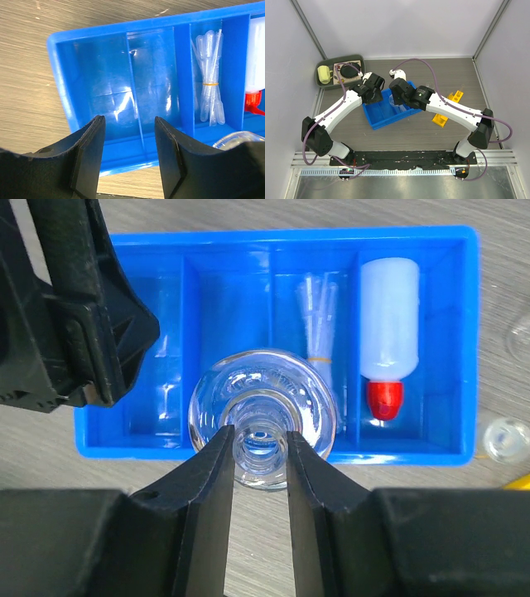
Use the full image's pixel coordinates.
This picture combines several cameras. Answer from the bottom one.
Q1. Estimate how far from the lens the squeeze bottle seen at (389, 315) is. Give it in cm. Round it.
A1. 30

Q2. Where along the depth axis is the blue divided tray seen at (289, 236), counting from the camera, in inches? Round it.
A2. 11

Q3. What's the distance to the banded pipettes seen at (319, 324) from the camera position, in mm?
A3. 326

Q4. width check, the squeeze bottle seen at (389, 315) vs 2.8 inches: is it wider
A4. No.

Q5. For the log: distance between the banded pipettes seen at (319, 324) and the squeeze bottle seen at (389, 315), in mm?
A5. 66

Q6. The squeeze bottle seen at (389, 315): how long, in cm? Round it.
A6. 15

